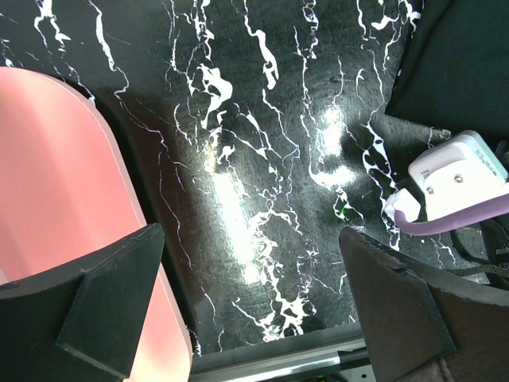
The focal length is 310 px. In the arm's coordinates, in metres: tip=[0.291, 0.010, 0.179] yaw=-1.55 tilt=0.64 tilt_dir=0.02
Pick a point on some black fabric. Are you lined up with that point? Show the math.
Black fabric: pixel (451, 85)
Where the gripper would land if lowered vertically: (253, 175)
Gap right in the picture ≈ 0.180 m
Gap up in the picture ≈ 0.089 m
Picture right, in the arm's axes = (cos(yaw), sin(yaw)) = (cos(-1.55), sin(-1.55)) = (0.021, -1.000)
Picture up, in the arm's axes = (-sin(yaw), cos(yaw)) = (1.000, 0.021)
Move = gap right × picture right + gap up × picture up = 0.180 × (0.021, -1.000) + 0.089 × (1.000, 0.021) = (0.093, -0.178) m
Goal = tip + move = (0.291, 0.010) + (0.093, -0.178) = (0.384, -0.168) m
Length of the move = √(0.093² + (-0.178)²) = 0.201 m
Lined up (within 0.02 m)? 0.201 ≥ 0.02, so no
